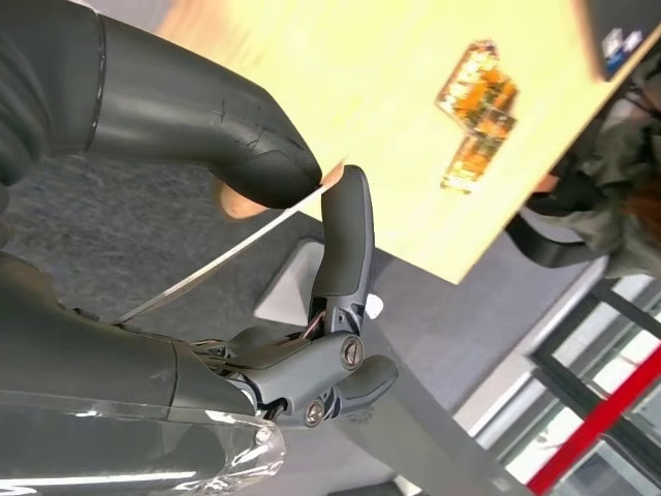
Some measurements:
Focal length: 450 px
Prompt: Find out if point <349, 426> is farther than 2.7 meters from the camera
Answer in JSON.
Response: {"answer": false}

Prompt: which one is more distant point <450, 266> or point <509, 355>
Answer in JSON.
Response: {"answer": "point <509, 355>"}

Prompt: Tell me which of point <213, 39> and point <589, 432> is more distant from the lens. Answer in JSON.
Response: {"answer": "point <589, 432>"}

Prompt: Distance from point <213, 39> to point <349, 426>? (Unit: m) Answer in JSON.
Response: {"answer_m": 1.086}

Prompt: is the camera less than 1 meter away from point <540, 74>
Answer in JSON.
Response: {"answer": true}

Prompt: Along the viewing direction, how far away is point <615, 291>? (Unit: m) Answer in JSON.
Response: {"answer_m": 3.045}

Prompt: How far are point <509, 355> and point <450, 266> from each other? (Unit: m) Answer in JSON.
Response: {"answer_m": 2.933}

